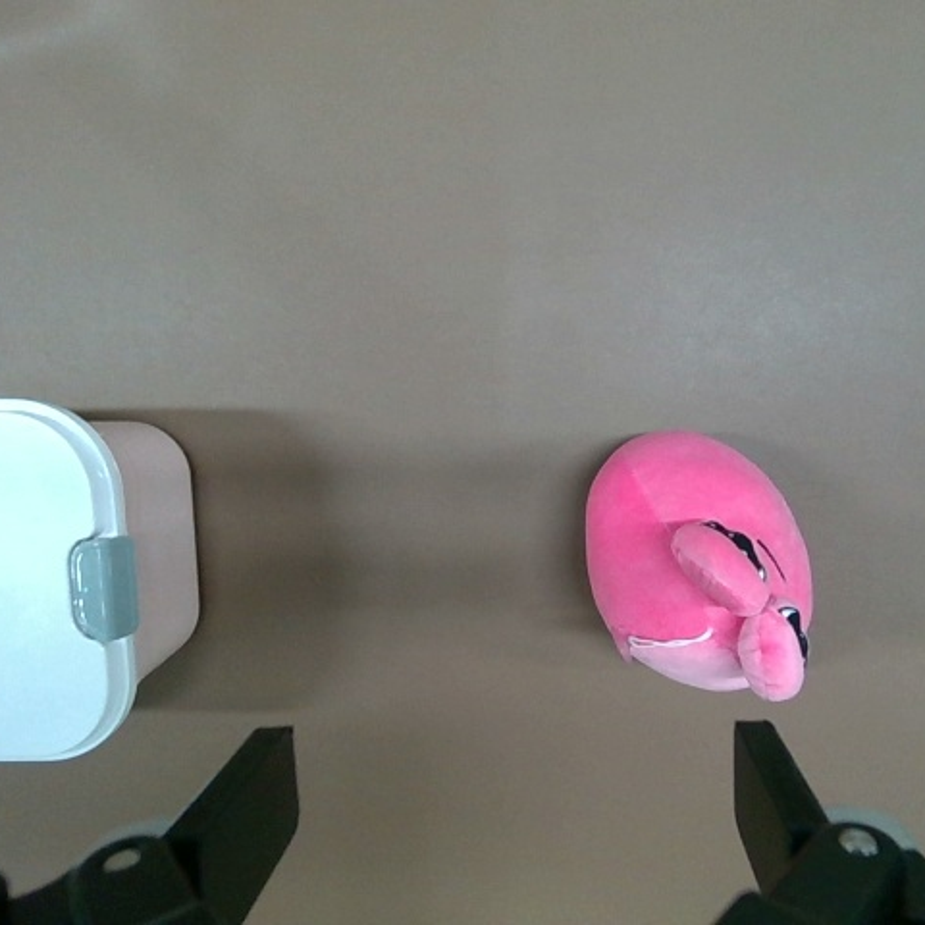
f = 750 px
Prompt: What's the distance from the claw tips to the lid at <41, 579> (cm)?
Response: The lid at <41, 579> sits 43.5 centimetres from the gripper's fingertips.

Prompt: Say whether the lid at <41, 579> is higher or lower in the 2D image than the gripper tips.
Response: In the 2D image, the lid at <41, 579> appears higher than the gripper tips.

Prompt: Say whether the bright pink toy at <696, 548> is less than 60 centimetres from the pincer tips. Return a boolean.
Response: True

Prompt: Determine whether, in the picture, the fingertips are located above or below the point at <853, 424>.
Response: The fingertips appear below the point at <853, 424> in the picture.

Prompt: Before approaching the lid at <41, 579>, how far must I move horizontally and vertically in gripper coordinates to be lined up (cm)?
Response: In the tool frame, pointing the fingers straight at the lid at <41, 579> calls for a shift of 31.4 centimetres to the left and 4.5 centimetres down.

